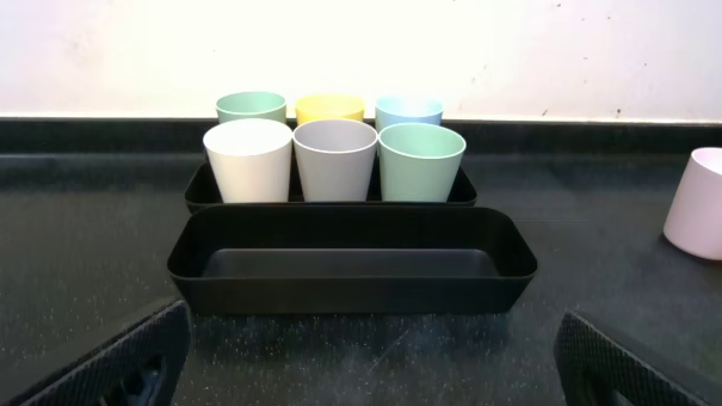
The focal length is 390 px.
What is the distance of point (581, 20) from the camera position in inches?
20.09

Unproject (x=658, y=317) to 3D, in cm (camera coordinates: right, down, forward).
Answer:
(23.2, 8.9, 30.4)

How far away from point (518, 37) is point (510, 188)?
20.5 centimetres

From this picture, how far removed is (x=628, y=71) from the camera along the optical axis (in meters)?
0.55

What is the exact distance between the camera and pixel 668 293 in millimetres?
327

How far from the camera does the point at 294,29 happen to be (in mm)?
486

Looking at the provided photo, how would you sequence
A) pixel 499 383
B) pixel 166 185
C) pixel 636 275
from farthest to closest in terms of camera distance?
pixel 166 185 → pixel 636 275 → pixel 499 383

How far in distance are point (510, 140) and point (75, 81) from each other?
0.60 meters

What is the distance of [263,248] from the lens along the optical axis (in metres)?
0.35

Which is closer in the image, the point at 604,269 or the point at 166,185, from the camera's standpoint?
the point at 604,269

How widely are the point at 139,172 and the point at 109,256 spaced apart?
0.17 meters

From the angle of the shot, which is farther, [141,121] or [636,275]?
[141,121]

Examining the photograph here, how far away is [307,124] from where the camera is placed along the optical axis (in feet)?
1.26

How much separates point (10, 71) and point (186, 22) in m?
0.24

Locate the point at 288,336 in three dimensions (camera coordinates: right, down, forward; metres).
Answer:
(-0.052, 0.095, 0.274)

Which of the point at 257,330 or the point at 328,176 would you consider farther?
the point at 328,176

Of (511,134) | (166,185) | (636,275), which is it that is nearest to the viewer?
(636,275)

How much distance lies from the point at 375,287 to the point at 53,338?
231 mm

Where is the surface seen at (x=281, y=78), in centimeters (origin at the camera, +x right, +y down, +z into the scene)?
(-10.7, -16.6, 51.6)

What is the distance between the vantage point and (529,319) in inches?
11.65

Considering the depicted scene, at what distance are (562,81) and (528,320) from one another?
1.297ft

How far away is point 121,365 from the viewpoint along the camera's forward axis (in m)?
0.07

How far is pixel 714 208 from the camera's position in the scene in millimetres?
356
